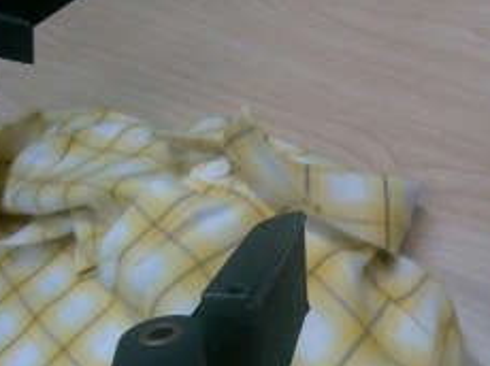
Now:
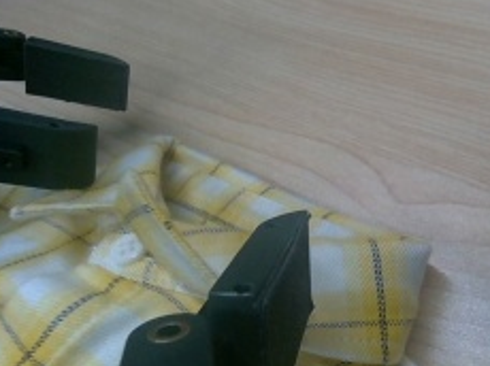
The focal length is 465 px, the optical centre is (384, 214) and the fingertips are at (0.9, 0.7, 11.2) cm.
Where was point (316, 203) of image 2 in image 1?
[339, 163]
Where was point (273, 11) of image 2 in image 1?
[311, 33]
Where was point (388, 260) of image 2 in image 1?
[393, 189]
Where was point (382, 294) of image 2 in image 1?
[388, 206]
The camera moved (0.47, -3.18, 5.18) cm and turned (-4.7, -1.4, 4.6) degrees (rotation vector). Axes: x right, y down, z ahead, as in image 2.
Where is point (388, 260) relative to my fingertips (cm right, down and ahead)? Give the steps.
Same point in image 1: (393, 189)
Lens distortion: small
Corrected for the turn = (393, 189) rotated by (4.7, 1.4, -4.6) degrees = (401, 149)
Parallax in y = 149 - 260 = -111 px
Pixels from centre = 149 - 214 = -65 px
Depth = (focal length * move down - pixels from centre * move ahead) / parallax = (465 * (-3.18) - (-65) * 5.18) / (-111) = (-1478.7 - (-336.7)) / (-111) = -1142 / (-111) = 10.3 cm
Right of the camera = (x - centre x) * depth / focal length = (388 - 384) * 10.3 / 465 = 0.1 cm
Down from the camera = (y - centre y) * depth / focal length = (260 - 214) * 10.3 / 465 = 1.0 cm
Offset = (right, down, depth) - fingertips = (0.1, 1.0, 10.3) - (0.9, 0.7, 11.2) = (-0.8, 0.3, -0.9) cm
Is that point where the fingertips would close? yes
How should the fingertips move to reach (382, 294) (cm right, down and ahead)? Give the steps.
Same point in image 1: (388, 206)
Lens distortion: small
Corrected for the turn = (388, 206) rotated by (4.7, 1.4, -4.6) degrees = (397, 167)
Parallax in y = 167 - 294 = -127 px
Pixels from centre = 167 - 214 = -47 px
Depth = (focal length * move down - pixels from centre * move ahead) / parallax = (465 * (-3.18) - (-47) * 5.18) / (-127) = (-1478.7 - (-243.46)) / (-127) = -1235.24 / (-127) = 9.7 cm
Right of the camera = (x - centre x) * depth / focal length = (382 - 384) * 9.7 / 465 = 0.0 cm
Down from the camera = (y - centre y) * depth / focal length = (294 - 214) * 9.7 / 465 = 1.7 cm
Offset = (right, down, depth) - fingertips = (0.0, 1.7, 9.7) - (0.9, 0.7, 11.2) = (-0.9, 1.0, -1.5) cm
Is that point where the fingertips would close? yes
